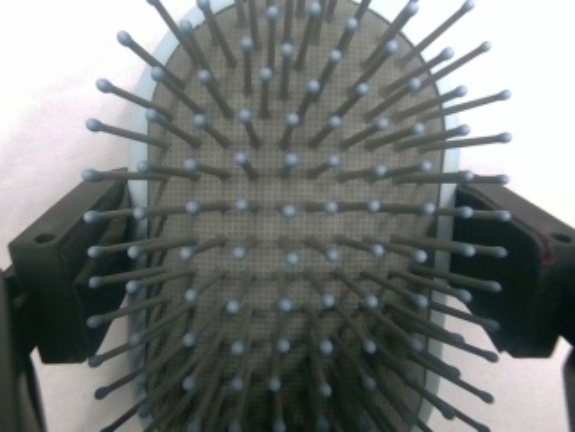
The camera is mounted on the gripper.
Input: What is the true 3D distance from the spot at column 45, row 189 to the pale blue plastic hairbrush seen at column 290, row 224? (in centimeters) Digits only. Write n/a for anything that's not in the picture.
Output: 9.9
